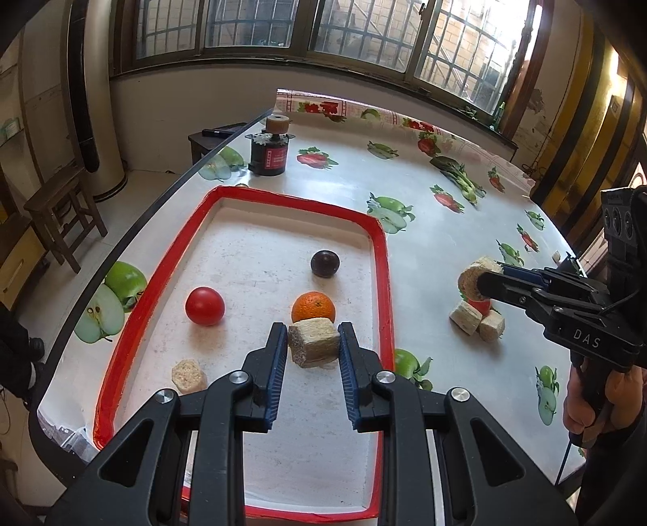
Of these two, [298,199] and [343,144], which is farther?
[343,144]

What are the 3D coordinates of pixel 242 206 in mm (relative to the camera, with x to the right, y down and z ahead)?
(-84, -72, 295)

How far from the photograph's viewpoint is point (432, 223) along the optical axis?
36.0 centimetres

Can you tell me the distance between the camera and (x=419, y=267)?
290 mm

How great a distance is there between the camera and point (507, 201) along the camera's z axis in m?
0.538

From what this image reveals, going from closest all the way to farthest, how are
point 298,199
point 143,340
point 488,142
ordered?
1. point 143,340
2. point 298,199
3. point 488,142

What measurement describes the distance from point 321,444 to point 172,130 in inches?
73.32

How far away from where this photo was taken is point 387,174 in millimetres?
442

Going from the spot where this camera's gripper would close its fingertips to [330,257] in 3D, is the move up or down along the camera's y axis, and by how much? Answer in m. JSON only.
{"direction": "up", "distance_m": 0.043}

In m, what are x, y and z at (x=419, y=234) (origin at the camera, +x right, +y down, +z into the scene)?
(0.156, -0.045, 0.334)

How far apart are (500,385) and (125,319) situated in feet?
1.293

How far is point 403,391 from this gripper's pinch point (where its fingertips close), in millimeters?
69

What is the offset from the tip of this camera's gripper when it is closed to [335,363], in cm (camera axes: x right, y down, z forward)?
(2.1, 4.7, 6.5)

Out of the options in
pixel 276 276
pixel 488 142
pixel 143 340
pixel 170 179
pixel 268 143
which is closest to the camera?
pixel 143 340

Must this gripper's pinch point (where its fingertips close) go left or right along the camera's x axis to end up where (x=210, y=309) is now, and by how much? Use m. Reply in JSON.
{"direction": "left", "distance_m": 0.079}

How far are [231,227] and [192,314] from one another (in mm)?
128

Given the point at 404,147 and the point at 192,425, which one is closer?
the point at 192,425

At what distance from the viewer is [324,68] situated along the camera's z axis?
1.001m

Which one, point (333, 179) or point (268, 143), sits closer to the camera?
point (268, 143)

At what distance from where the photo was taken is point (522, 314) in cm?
27.0

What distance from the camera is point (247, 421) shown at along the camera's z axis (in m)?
0.063

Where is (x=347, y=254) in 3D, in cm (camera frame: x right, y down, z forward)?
(4.2, -1.3, 28.0)

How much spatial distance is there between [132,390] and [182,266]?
13.1 cm

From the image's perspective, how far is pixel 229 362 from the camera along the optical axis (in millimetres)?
180

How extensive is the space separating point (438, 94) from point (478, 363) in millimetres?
1455

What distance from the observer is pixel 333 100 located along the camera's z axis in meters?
0.475

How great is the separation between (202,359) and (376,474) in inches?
6.43
